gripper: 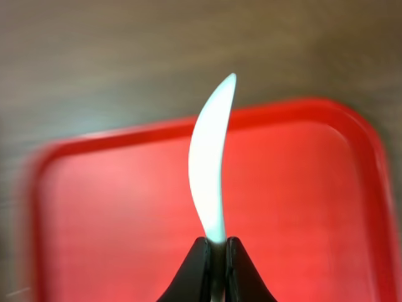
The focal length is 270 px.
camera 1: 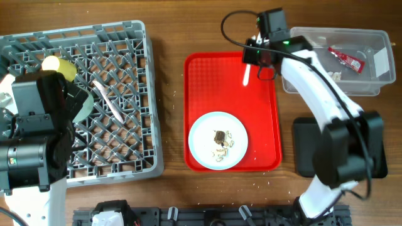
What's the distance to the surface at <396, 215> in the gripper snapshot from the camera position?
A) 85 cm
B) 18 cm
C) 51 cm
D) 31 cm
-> B)
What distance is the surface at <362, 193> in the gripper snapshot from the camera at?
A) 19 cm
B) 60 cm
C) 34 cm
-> A)
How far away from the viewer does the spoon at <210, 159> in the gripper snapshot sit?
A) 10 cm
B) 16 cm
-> A)
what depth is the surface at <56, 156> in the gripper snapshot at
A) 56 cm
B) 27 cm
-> B)
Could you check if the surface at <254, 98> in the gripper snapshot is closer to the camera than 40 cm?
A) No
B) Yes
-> B)
